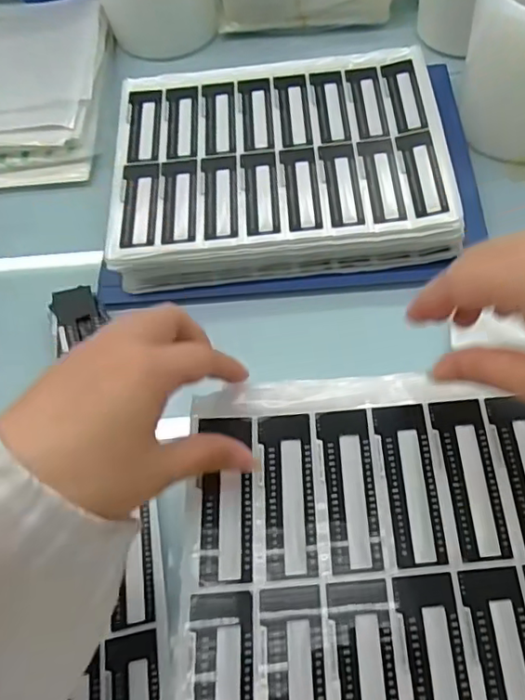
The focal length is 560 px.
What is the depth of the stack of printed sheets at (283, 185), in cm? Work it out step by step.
Endpoints: (106, 226), (457, 185)
Real size ≈ 30.1 cm
Size in pixels = √((457 − 106)² + (226 − 185)²) = 353 px
Depth = focal length × real size ÷ size in pixels = 560 × 30.1 ÷ 353 = 47.8 cm
